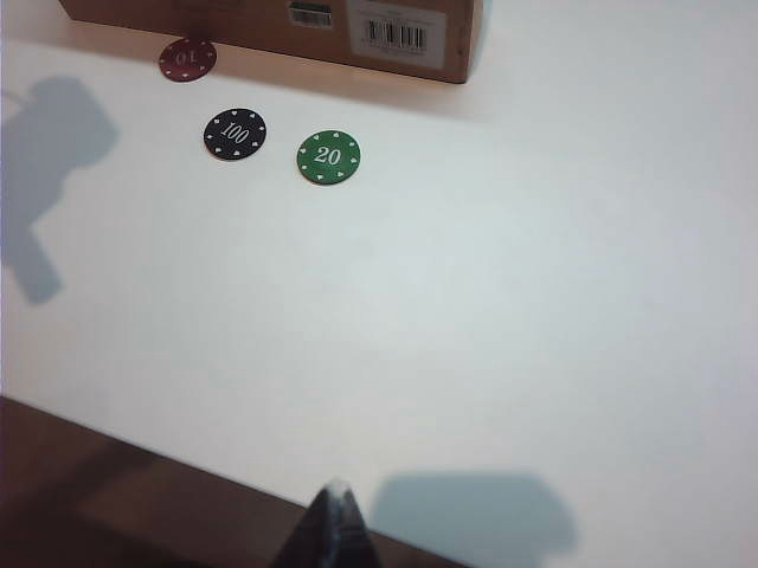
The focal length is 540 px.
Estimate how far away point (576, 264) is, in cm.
28.7
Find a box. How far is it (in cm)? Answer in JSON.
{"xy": [419, 38], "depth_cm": 32.2}
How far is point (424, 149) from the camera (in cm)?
32.5
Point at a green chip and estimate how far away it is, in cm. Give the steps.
Position in the image: (329, 153)
Opposite edges: (297, 157), (359, 157)
Span in the image = 359 - 297 = 62 px
Physical span: about 3.7 cm
Depth = focal length * physical span / span in the image = 540 * 3.7 / 62 = 32.2 cm
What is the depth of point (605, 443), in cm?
24.8
